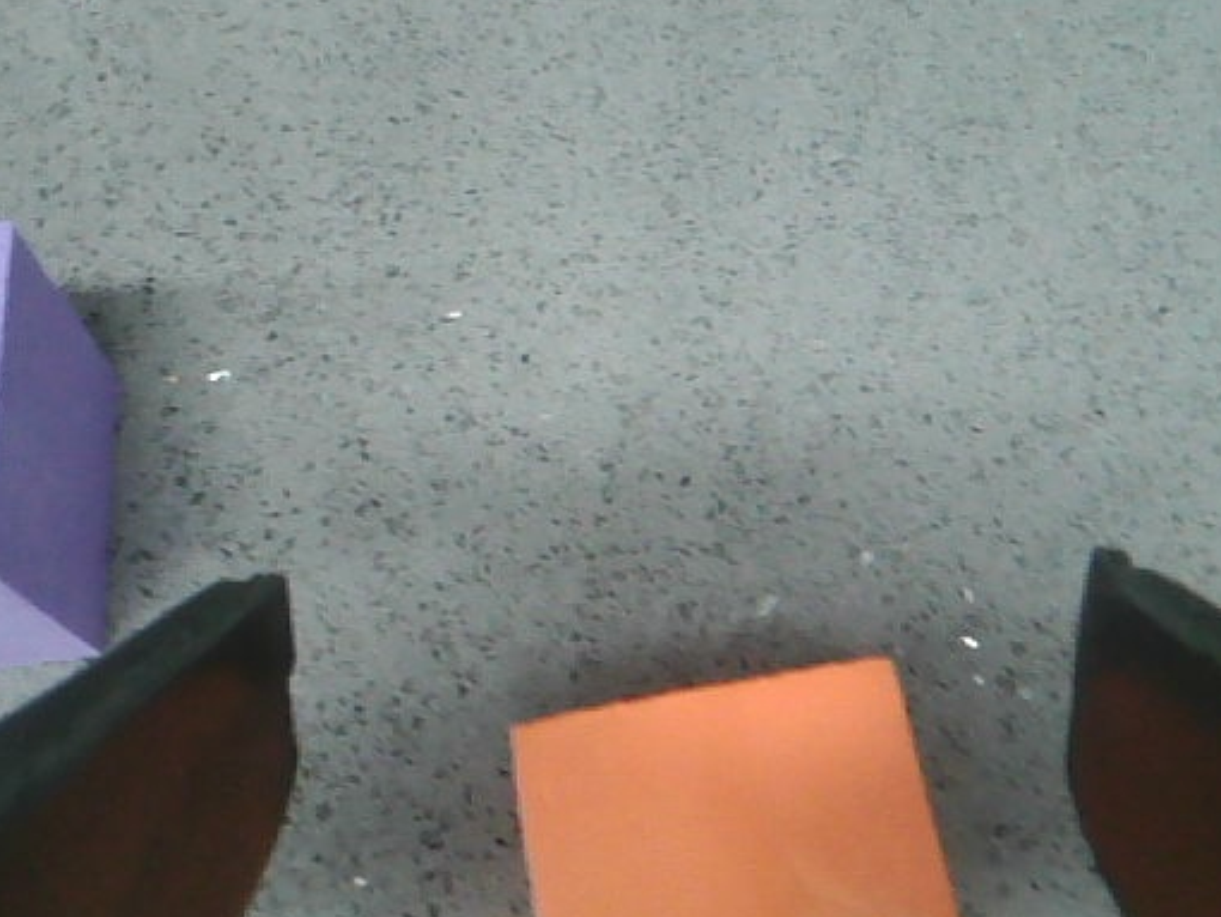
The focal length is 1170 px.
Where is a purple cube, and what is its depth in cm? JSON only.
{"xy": [17, 393], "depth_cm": 19.5}
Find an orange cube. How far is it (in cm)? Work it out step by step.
Location: (736, 843)
Edges: (535, 892), (934, 829)
Size in the image = sqrt((934 - 535)**2 + (892 - 829)**2) = 404 px
Real size ~ 5.8 cm
Depth = focal length * real size / size in the image = 1170 * 5.8 / 404 = 16.8 cm
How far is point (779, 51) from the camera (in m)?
0.32
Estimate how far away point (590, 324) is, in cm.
27.2
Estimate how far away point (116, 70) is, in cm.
28.7
